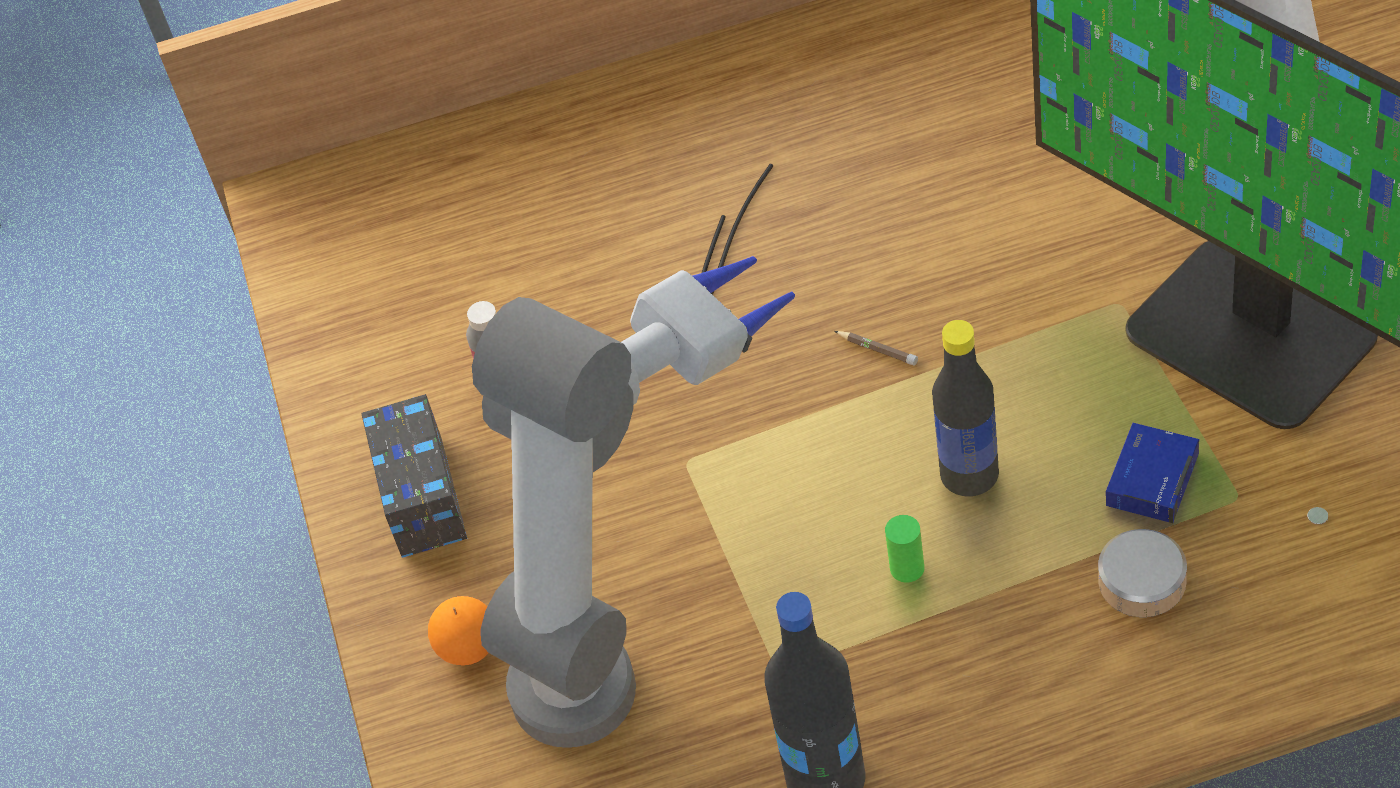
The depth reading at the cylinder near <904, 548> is 2.54 metres.
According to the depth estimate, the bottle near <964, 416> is 2.53 metres from the camera.
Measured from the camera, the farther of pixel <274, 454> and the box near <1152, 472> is pixel <274, 454>.
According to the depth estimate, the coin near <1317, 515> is 2.57 metres from the camera.
